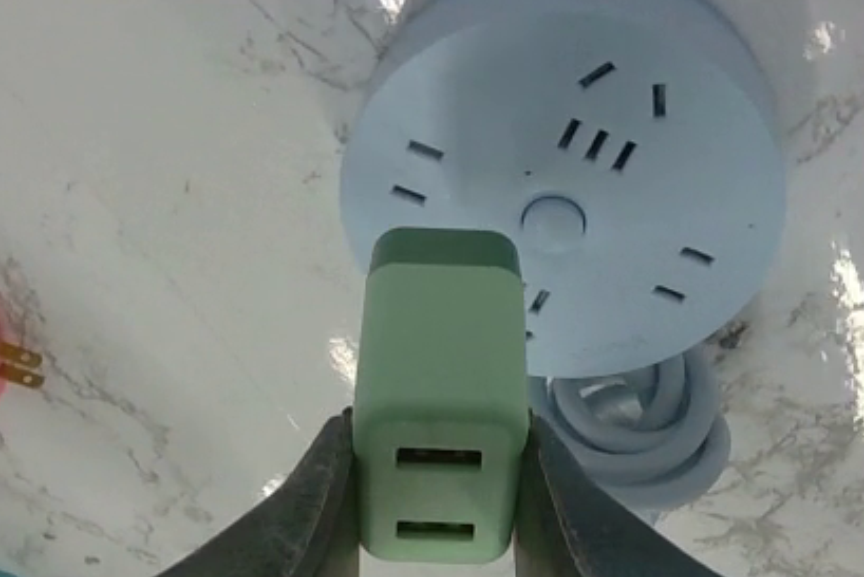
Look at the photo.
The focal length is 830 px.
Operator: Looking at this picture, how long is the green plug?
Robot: The maximum extent of the green plug is roughly 5.7 cm.
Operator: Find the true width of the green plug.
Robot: The real width of the green plug is roughly 2.6 cm.
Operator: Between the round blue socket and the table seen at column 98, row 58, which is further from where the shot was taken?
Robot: Of the table and the round blue socket, the one farther from the camera is the table.
